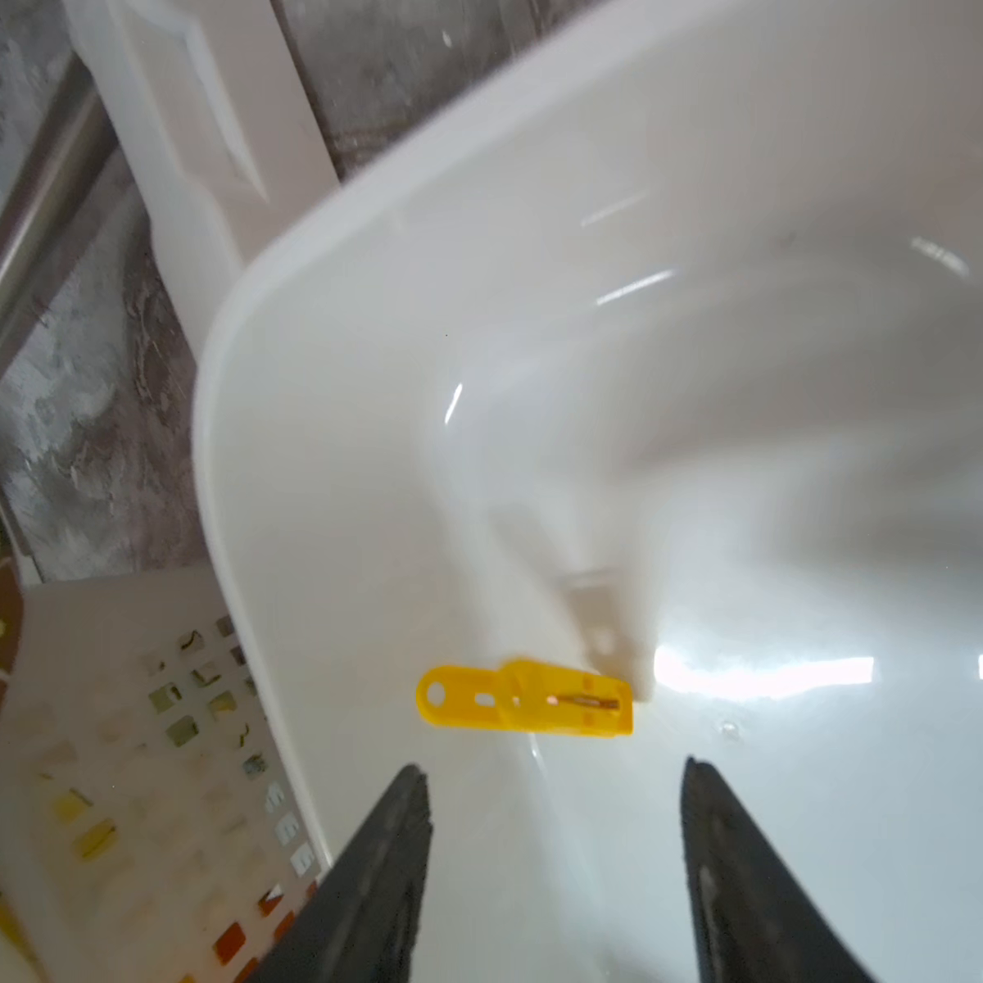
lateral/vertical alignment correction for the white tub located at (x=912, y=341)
65 millimeters to the right; 64 millimeters up
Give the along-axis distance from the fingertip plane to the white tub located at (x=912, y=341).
Around 41 millimeters
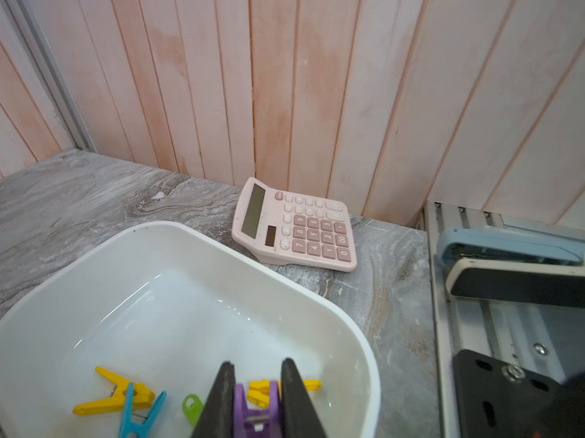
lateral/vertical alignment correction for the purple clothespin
1 millimeter to the left; 0 millimeters down
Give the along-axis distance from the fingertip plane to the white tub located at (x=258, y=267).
Around 109 millimeters
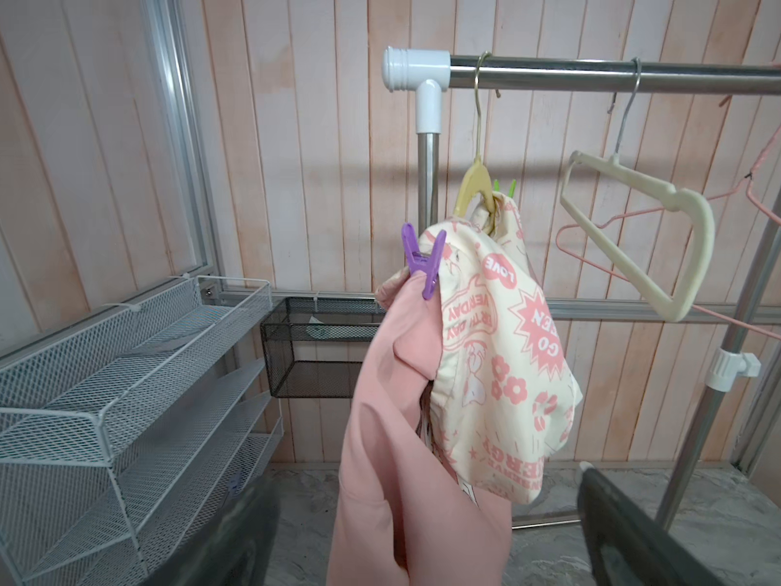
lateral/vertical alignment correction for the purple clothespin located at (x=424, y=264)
2 millimeters to the left; 12 millimeters up
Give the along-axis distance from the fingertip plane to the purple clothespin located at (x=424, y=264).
Around 135 millimeters
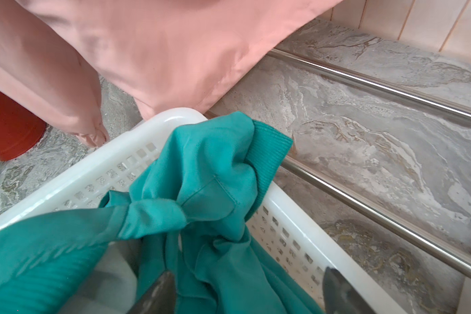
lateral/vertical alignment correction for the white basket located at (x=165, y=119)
84 millimeters to the left; 19 millimeters up
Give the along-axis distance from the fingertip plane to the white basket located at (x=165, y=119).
Around 143 millimeters
